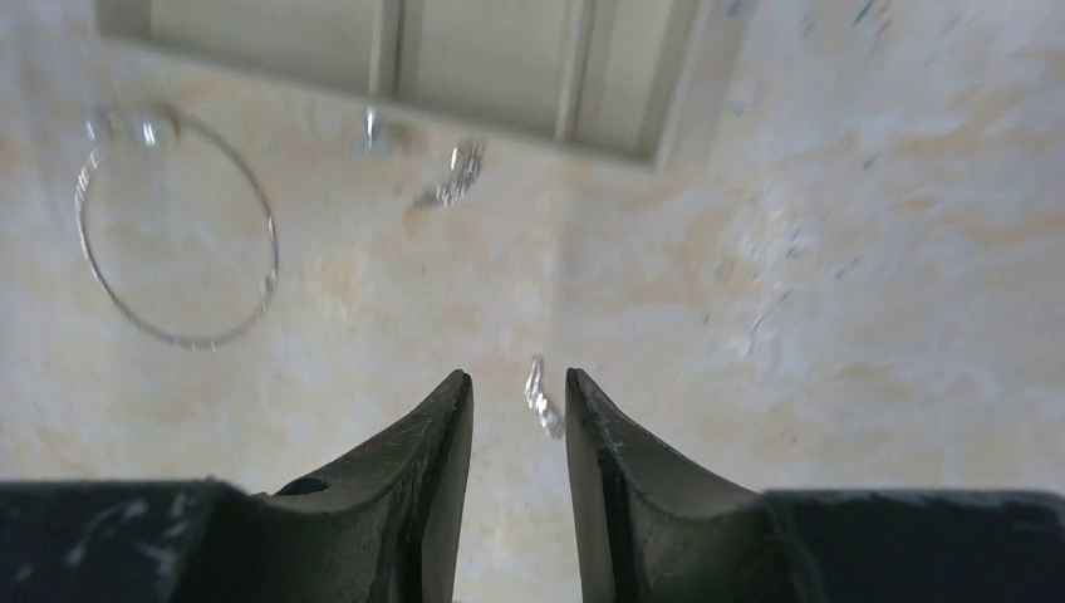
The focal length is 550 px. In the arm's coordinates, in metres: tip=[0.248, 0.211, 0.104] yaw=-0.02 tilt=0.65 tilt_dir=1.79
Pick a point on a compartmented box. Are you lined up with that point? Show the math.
Compartmented box: at (564, 72)
Going straight down, the gripper lands at: (561, 300)
Error right in the image ≈ 0.001 m
Error up in the image ≈ 0.093 m
Image right, in the arm's axes = (cos(yaw), sin(yaw)) = (cos(-0.02), sin(-0.02)) = (1.000, -0.020)
Image up, in the arm's axes = (-sin(yaw), cos(yaw)) = (0.020, 1.000)
Move = error right × image right + error up × image up = 0.001 × (1.000, -0.020) + 0.093 × (0.020, 1.000) = (0.003, 0.093) m
Target = tip + move = (0.248, 0.211) + (0.003, 0.093) = (0.251, 0.304) m
Distance to move = √(0.003² + 0.093²) = 0.093 m
Lined up (within 0.02 m)? 0.093 ≥ 0.02, so no
